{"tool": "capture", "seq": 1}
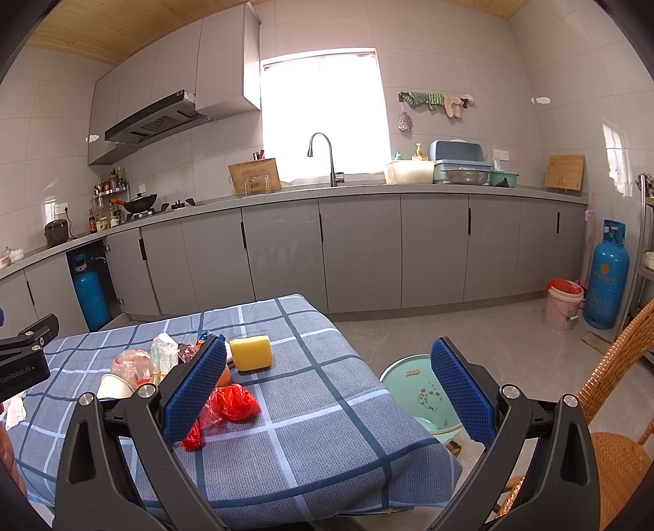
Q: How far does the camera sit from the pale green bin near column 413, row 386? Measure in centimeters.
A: 54.9
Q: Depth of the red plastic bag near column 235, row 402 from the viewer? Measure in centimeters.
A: 28.0
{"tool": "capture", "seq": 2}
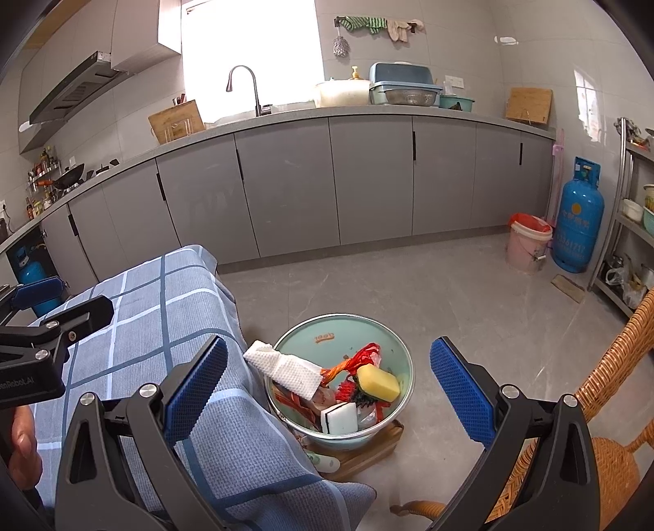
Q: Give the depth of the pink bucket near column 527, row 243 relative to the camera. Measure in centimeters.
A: 96.4
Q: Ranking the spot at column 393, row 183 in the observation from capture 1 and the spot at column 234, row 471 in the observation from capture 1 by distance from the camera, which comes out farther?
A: spot at column 393, row 183 in the observation from capture 1
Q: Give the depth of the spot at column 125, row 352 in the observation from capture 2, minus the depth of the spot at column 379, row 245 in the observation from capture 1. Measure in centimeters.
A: -106.1
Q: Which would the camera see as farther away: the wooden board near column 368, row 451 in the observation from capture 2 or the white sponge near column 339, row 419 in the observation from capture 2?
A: wooden board
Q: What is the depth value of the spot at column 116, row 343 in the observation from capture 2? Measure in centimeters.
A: 26.8
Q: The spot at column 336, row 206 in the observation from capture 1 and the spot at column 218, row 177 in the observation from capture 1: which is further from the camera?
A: spot at column 218, row 177 in the observation from capture 1
